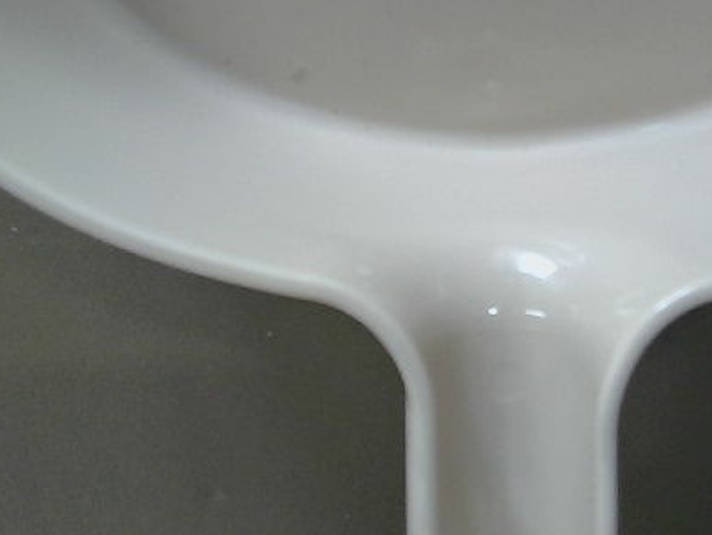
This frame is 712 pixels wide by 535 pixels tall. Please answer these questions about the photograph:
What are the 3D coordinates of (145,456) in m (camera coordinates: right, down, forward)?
(-0.048, 0.043, 0.200)

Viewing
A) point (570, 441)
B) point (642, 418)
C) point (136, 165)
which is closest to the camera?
point (570, 441)

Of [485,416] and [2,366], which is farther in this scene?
[2,366]

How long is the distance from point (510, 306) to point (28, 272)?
0.11 meters

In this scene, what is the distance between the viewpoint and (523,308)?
0.14 m

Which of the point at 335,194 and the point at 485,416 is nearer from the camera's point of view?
the point at 485,416

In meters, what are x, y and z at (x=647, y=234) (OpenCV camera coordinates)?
(0.051, -0.006, 0.143)

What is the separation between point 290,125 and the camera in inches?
6.56

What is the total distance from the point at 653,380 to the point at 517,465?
0.07 meters

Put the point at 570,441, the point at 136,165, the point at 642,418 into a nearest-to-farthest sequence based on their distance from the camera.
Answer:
the point at 570,441 < the point at 136,165 < the point at 642,418

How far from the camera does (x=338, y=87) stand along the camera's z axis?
16.7 cm

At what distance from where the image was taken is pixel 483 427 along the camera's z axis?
13.0 centimetres

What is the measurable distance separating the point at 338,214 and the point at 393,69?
0.115 feet

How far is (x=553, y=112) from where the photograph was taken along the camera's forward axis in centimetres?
16.4

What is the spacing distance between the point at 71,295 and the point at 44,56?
5.7 centimetres

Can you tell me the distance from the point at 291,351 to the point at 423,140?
5.7cm

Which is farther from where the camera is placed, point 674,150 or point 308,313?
point 308,313

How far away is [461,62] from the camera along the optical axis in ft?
0.54

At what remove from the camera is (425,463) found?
132 mm

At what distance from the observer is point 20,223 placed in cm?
18.8

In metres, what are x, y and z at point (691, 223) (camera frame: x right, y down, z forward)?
(0.059, -0.008, 0.143)

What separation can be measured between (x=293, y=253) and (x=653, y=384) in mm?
92

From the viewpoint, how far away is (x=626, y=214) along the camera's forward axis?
14.6cm
